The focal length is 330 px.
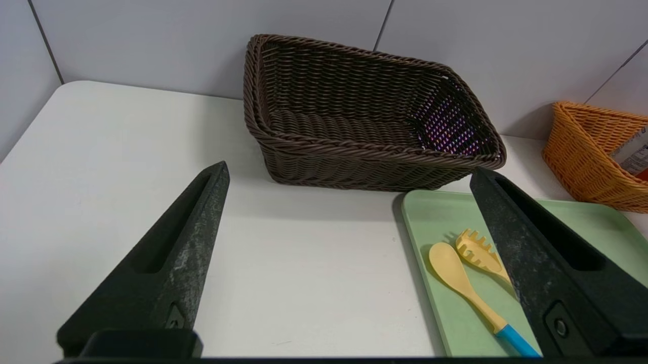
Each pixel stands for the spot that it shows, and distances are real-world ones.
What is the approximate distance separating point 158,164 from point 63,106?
15.1cm

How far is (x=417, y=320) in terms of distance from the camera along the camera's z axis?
0.314 meters

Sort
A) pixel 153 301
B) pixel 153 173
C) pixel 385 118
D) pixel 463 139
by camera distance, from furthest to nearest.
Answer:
pixel 385 118 → pixel 463 139 → pixel 153 173 → pixel 153 301

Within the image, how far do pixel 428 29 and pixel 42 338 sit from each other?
510mm

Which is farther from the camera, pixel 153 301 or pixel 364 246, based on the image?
pixel 364 246

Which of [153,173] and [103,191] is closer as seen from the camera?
[103,191]

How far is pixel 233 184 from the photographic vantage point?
373 millimetres

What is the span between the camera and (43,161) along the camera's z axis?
33.6cm

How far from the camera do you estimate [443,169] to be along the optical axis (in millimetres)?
357

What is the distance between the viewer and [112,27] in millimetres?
389

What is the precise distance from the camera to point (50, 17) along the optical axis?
373 millimetres

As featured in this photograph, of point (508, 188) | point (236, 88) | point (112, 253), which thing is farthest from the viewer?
point (236, 88)

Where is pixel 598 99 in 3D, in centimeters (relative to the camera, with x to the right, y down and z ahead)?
(47.3, -14.6, 55.6)

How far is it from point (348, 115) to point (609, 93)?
0.454 metres

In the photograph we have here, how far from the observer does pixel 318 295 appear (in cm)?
30.9

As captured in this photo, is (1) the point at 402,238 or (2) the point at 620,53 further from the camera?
(2) the point at 620,53

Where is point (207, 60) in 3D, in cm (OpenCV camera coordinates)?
(-15.4, -16.5, 43.3)

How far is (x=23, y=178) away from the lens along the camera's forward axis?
0.319m

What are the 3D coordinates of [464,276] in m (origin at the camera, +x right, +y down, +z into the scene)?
(0.152, 0.100, 0.352)

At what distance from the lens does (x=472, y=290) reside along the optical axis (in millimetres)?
342

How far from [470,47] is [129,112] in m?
0.467

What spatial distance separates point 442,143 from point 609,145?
40.2 cm

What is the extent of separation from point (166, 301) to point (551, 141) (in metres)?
0.648
